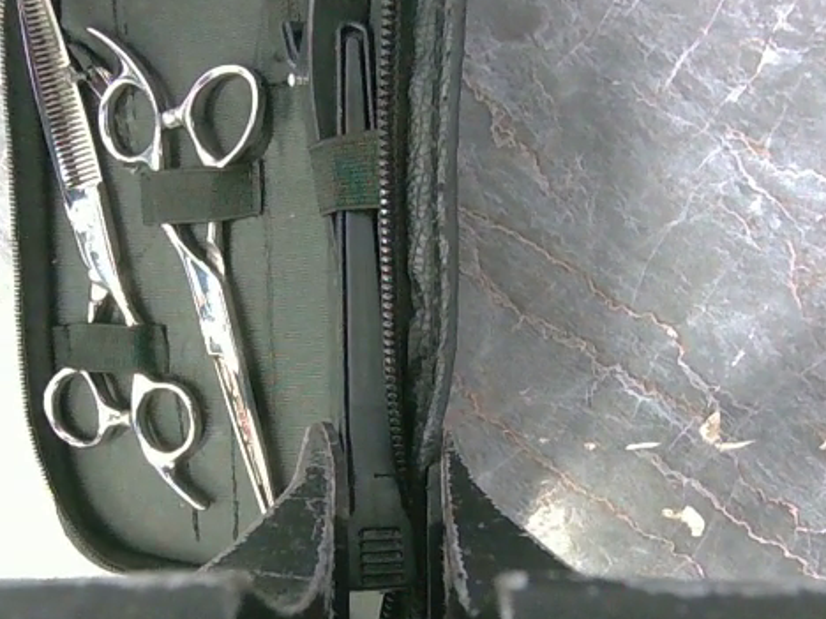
Q: Do you disagree or agree: the gripper isn't to the left of the plain scissors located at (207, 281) in the wrist camera image.
A: agree
Q: If something struck the plain scissors on its left as seen in the photo, would the plain scissors move toward the edge or the middle of the frame?
A: the middle
